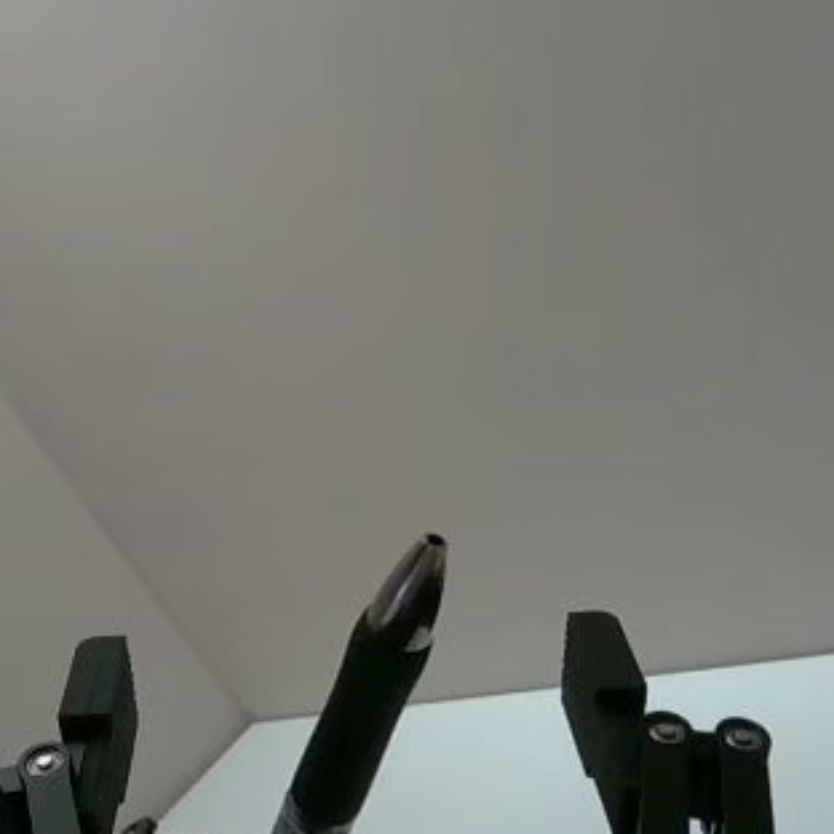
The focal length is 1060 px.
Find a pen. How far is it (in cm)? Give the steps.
Pixel: (388, 648)
Edges: (330, 699), (395, 726)
Size in pixels = √((395 − 330)² + (726 − 699)²) = 70 px
True size ≈ 1.0 cm
Depth = focal length × true size / size in pixels = 1060 × 1.0 / 70 = 15.1 cm
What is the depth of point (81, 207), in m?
0.68
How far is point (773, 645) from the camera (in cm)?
51.9
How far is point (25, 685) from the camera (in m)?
0.78
